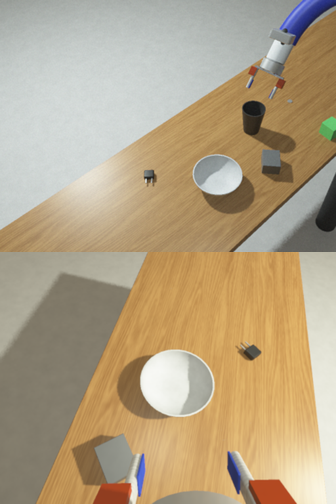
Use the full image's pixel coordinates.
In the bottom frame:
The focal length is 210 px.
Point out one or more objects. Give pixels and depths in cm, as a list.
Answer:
- plug (251, 351): 53.3 cm
- block (114, 459): 36.8 cm
- bowl (177, 383): 48.9 cm

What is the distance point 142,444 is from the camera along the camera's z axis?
0.425 meters

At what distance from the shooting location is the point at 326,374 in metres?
1.303

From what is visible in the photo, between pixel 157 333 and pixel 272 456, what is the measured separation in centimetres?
38.7

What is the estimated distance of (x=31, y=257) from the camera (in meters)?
1.537

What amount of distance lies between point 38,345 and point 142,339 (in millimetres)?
956

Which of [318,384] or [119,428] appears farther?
[318,384]

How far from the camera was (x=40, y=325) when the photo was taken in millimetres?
1277

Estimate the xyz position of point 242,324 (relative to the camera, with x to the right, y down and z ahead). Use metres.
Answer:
(0.208, -0.150, 0.595)

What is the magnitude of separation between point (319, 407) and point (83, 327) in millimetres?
1448

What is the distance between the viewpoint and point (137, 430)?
436mm

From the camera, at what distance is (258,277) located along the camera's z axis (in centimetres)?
69.6

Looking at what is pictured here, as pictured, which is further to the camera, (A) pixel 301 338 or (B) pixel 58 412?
(B) pixel 58 412

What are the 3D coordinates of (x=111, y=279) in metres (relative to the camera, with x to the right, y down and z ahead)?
(-0.398, -0.701, 1.511)

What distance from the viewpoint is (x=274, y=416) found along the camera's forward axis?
1.568 feet

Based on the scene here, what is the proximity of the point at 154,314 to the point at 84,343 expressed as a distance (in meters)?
0.801

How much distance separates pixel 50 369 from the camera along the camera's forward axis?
1.153m

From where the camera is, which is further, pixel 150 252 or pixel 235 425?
pixel 150 252
